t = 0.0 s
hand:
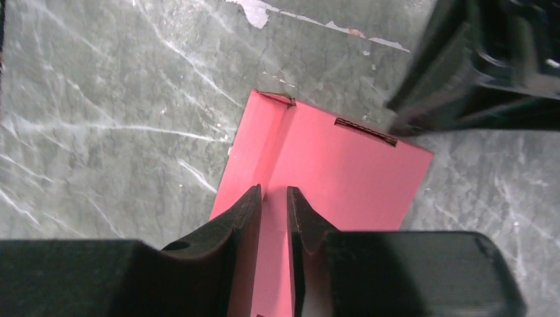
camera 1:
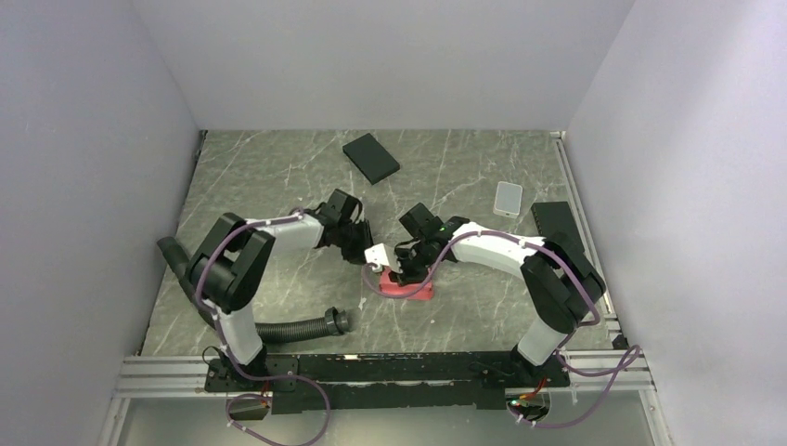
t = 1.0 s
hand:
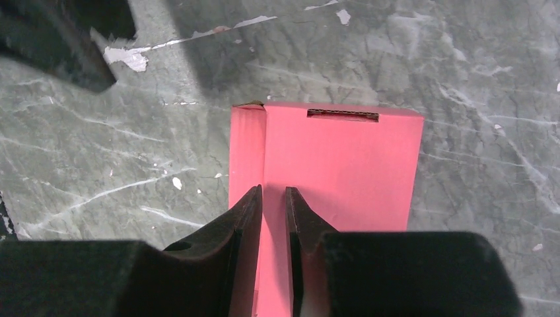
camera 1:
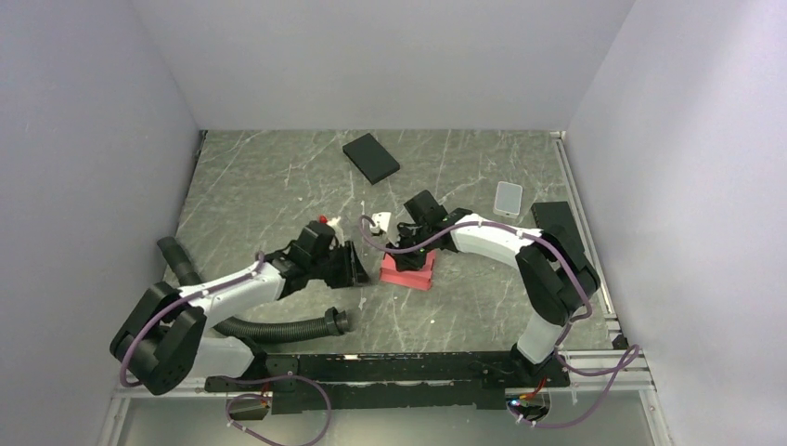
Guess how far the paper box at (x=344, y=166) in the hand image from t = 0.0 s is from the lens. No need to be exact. Roughly 15cm
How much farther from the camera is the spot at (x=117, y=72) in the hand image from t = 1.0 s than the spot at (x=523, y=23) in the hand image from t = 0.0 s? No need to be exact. 10cm
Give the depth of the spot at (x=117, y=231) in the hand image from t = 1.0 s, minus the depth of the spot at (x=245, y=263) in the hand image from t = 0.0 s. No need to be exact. 10cm
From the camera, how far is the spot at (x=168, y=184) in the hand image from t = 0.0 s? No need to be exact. Roughly 18cm
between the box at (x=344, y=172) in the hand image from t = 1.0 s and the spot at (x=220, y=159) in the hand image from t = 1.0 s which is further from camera The spot at (x=220, y=159) in the hand image from t = 1.0 s
